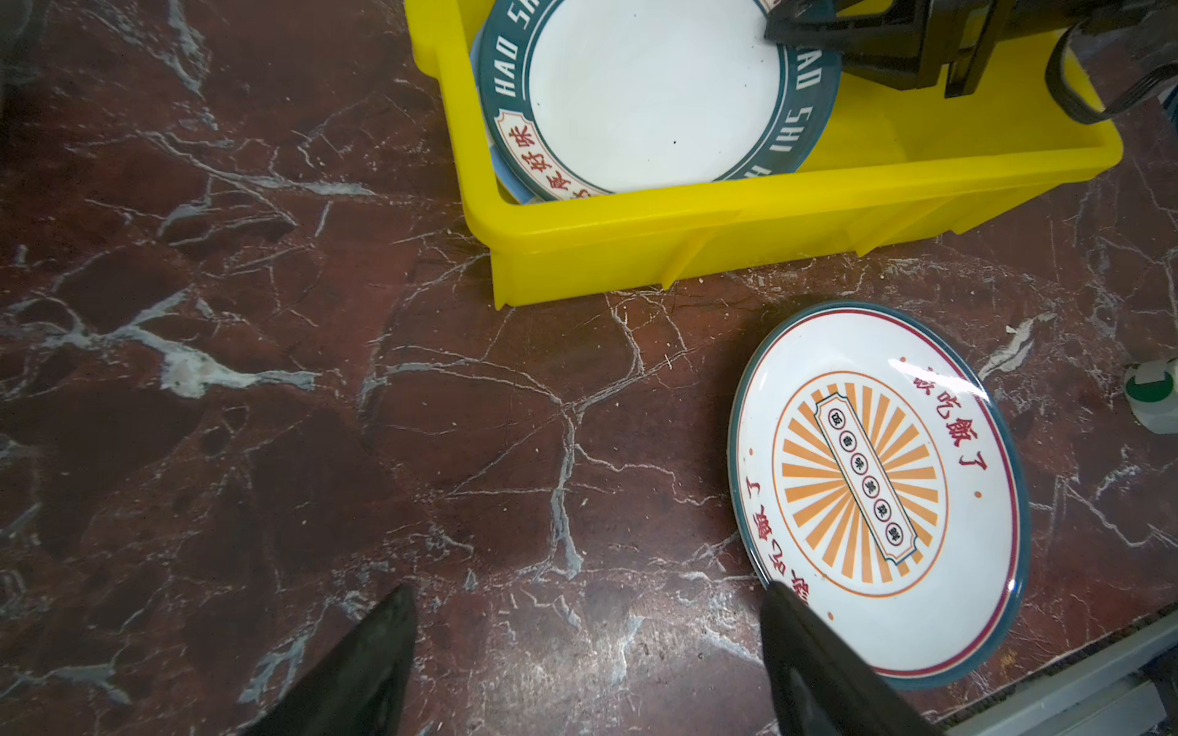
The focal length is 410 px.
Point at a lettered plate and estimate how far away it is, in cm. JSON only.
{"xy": [877, 476], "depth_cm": 25.3}
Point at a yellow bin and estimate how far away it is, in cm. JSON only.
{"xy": [922, 164], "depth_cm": 19.6}
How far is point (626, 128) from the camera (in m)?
0.243
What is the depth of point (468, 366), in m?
0.226
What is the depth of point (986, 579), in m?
0.240
